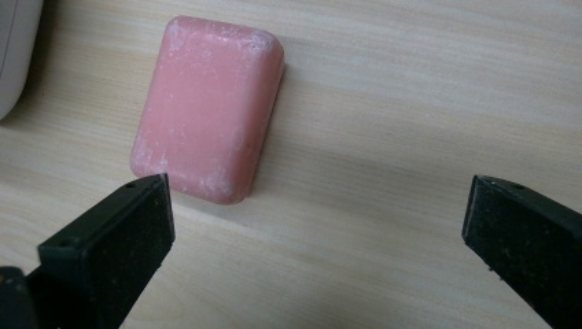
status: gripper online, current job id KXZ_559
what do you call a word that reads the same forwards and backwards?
it's called a palindrome.
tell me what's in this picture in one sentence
a pink bar of soap sits on a pale wood-grain surface, with two black gripper fingers at the lower edges and part of a light-coloured object in the top left corner.
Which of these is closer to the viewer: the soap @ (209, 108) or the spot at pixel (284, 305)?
soap @ (209, 108)
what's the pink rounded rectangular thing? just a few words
a bar of soap
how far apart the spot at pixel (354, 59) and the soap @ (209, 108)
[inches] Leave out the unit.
2.9
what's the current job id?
the current job id is KXZ_559.
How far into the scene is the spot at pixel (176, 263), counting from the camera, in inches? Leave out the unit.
6.2
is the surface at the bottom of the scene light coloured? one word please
yes
